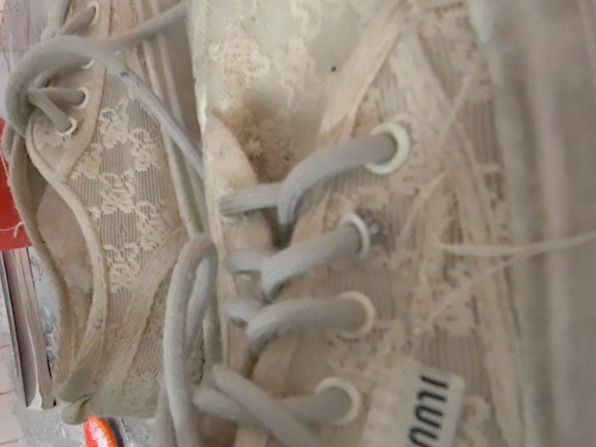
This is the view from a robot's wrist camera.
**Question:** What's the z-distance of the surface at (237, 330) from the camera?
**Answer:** It's roughly 11.9 cm from the lens.

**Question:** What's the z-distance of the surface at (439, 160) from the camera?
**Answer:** It's roughly 10.5 cm from the lens.

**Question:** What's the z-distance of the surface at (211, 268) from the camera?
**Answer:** It's roughly 13.4 cm from the lens.

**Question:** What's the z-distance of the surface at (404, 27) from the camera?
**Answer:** It's roughly 10.8 cm from the lens.

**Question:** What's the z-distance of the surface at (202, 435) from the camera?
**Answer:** It's roughly 10.9 cm from the lens.

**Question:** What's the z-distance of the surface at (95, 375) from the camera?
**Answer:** It's roughly 15.6 cm from the lens.

